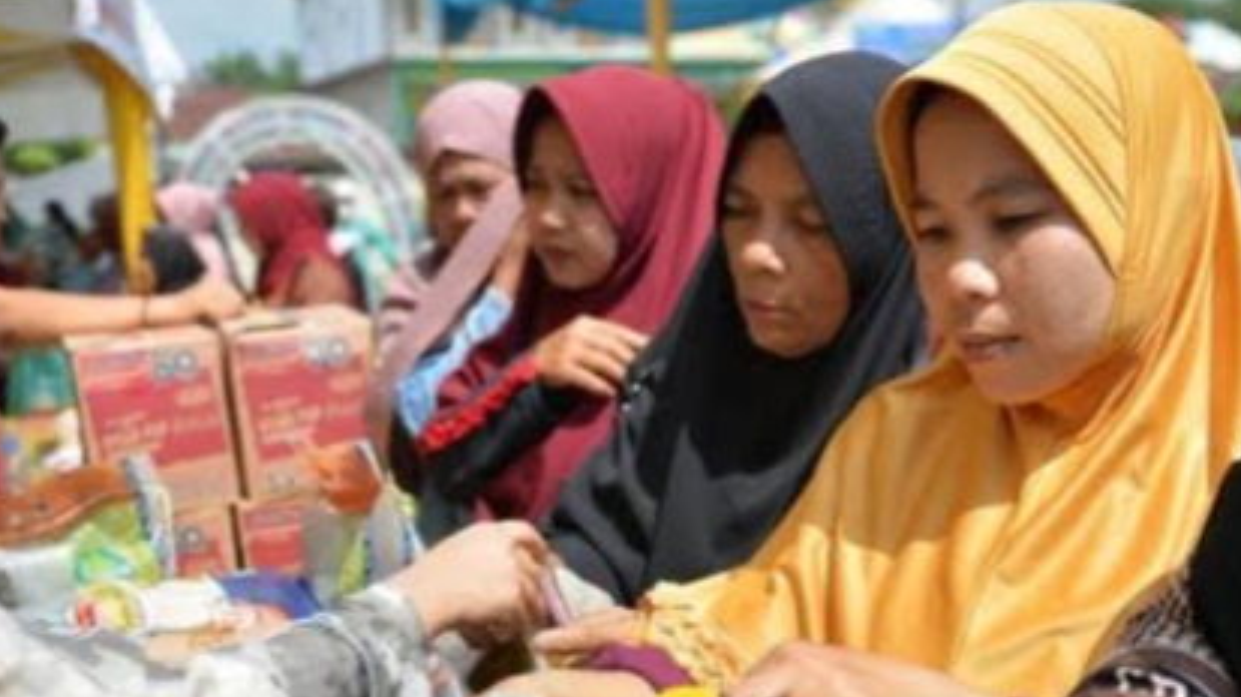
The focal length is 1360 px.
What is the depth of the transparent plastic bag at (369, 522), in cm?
202.1
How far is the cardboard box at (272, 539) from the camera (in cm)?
298.4
